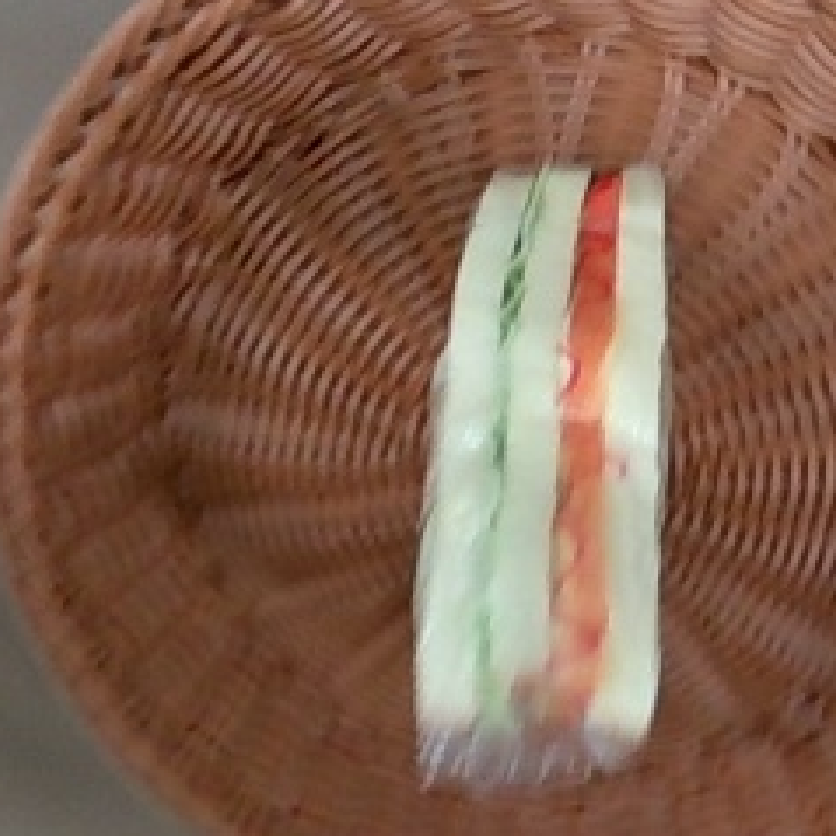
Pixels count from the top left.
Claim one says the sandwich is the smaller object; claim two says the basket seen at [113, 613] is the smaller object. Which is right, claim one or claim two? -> claim one
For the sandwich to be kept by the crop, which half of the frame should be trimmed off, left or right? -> left
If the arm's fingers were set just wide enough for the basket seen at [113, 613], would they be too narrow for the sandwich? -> no
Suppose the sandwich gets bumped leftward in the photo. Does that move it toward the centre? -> yes
